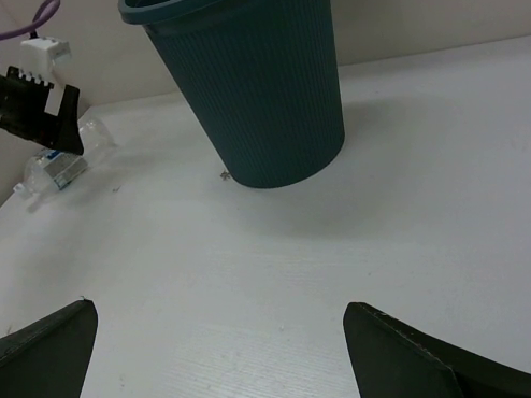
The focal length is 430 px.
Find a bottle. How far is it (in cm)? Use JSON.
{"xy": [53, 171], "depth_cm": 75.0}
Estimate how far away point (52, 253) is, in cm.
63.6
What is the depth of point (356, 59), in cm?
66.5
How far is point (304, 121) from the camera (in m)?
0.471
